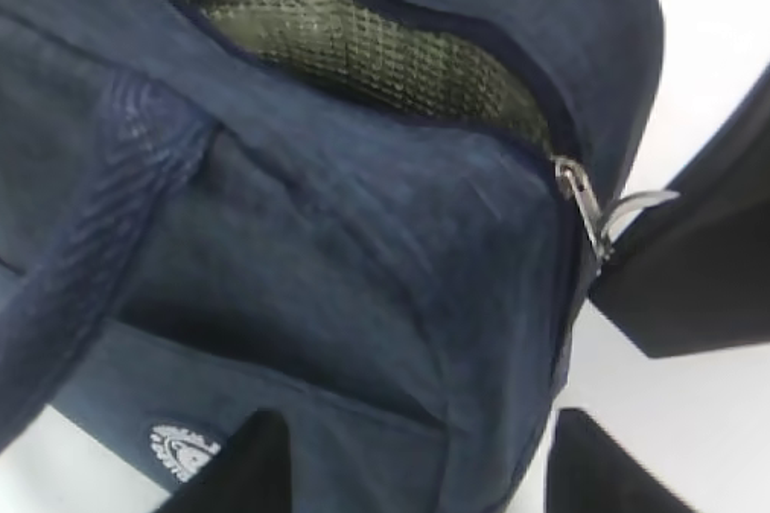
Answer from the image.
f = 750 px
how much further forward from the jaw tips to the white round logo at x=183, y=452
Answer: Around 6.9 centimetres.
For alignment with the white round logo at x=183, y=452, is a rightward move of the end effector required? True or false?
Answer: False.
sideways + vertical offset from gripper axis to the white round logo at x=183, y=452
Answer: Left 6.2 centimetres / down 4.7 centimetres.
